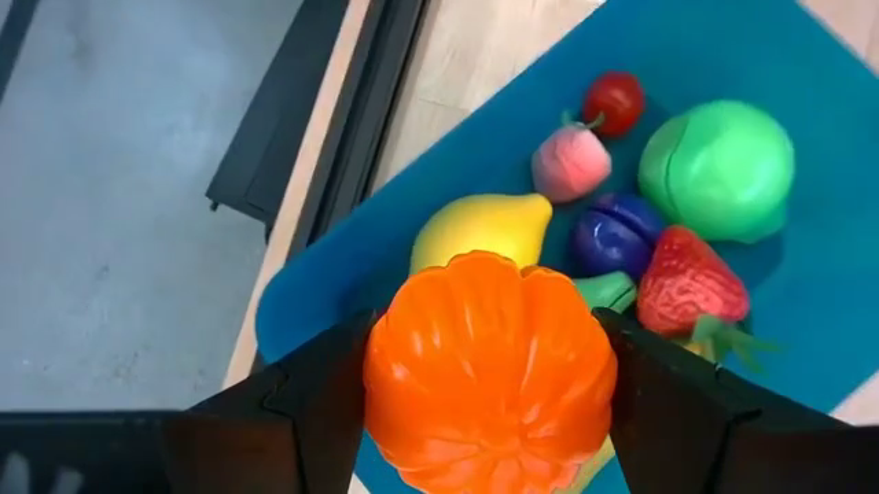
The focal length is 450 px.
1. If a spotlight crossed the photo starting at the right edge, would it light the red tomato @ (614, 96) after or before lighting the centre?
before
2. By the rule that equal-sized things look smaller with distance, which of two equal-sized objects at these positions would seem largest, the red tomato @ (614, 96) or the orange pumpkin?
the orange pumpkin
3. Scanning the photo from top to bottom, which of the red tomato @ (614, 96) or the orange pumpkin would you reach first?
the red tomato
4. Sorting items by how far they are from the camera, closest first, does the red tomato @ (614, 96) come after the orange pumpkin?
yes
5. If every pixel's y were replaced by height minus y, which side would the red tomato @ (614, 96) land on, right or left?
right
